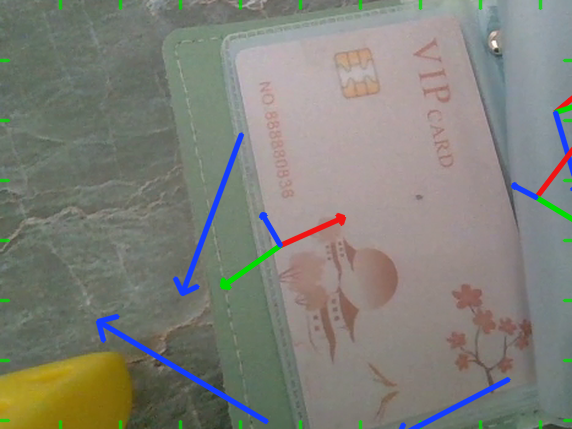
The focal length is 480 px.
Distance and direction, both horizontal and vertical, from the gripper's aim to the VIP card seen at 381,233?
right: 0.004 meters and up: 0.017 meters
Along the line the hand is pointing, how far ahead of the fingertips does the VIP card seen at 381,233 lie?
0.022 meters
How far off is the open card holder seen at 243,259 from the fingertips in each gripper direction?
left: 0.027 meters, up: 0.010 meters and forward: 0.020 meters
